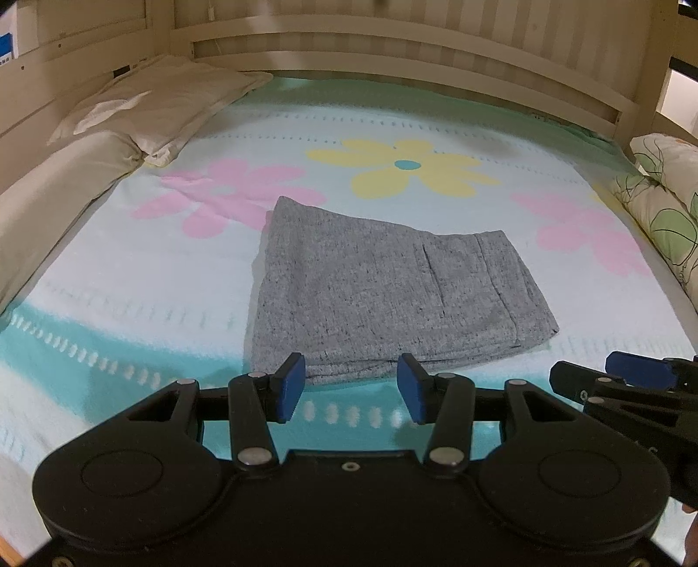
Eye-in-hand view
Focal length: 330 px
Q: Tell me the distance from the viewpoint to the flowered bedspread at (131,279). A rough figure will do. Tell me briefly.
A: Looks like 33cm.
Q: Please report the distance between the lens and point (208,186). A rough figure will do. Tell me briefly.
A: It's about 48cm away.
Q: How far from the camera would you say point (182,328) is? A rough figure will do. Tell me briefly.
A: Approximately 30cm.
Q: How far off is point (220,27) from whoever took this picture? A rough figure will do. Tell me briefly.
A: The depth is 79cm.
